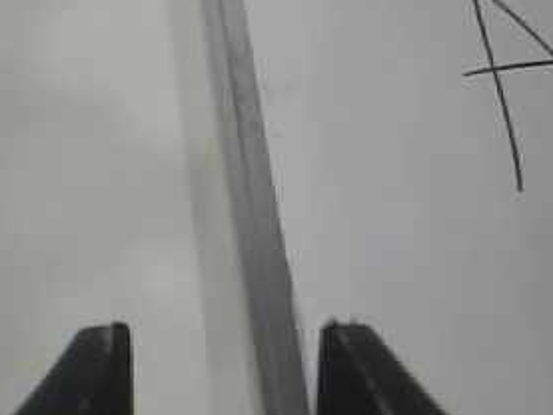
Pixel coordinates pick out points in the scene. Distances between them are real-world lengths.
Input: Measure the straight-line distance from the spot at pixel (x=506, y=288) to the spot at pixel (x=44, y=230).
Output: 17.1 cm
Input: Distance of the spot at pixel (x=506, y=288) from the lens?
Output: 36.6 cm
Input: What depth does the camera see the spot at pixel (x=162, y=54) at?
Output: 40.5 cm
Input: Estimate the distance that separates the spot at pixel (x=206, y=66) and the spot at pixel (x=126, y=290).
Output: 10.3 cm
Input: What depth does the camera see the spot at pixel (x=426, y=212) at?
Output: 37.7 cm
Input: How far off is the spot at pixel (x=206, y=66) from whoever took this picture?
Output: 40.3 cm
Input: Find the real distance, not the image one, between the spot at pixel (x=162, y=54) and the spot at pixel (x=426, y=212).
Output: 12.6 cm
